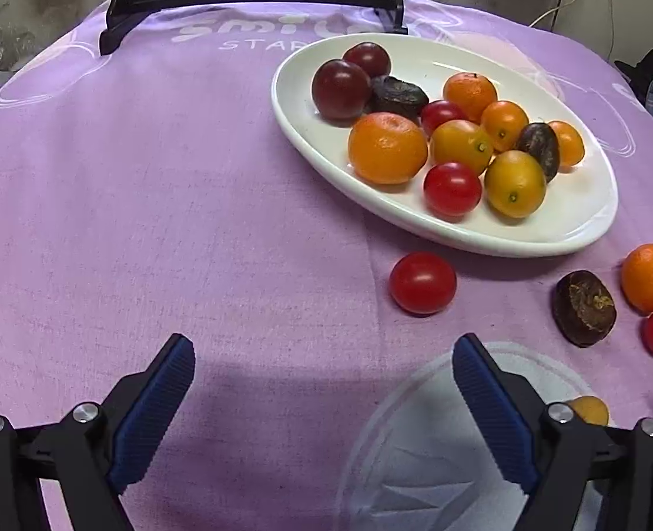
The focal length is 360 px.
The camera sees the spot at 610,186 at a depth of 19.0 centimetres.
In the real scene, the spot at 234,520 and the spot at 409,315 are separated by 11.8 centimetres, point to point.
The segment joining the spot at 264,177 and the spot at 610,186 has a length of 23.5 centimetres.
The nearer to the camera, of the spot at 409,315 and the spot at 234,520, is the spot at 234,520.
